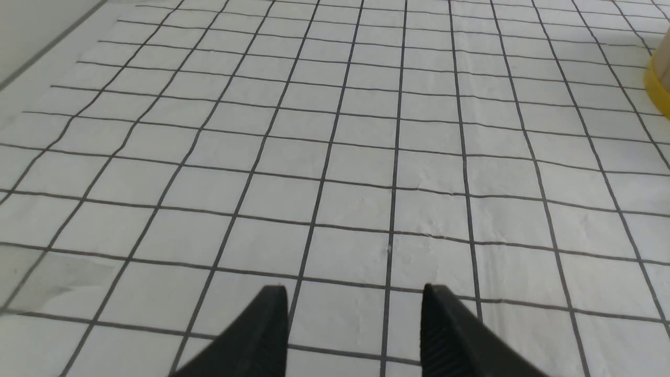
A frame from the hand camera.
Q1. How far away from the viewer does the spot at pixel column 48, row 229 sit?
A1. 11.5 inches.

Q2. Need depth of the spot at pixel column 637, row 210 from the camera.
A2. 12.1 inches.

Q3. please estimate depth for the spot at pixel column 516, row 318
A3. 9.8 inches.

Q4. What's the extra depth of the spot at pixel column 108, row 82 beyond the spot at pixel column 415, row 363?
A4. 6.9 inches.

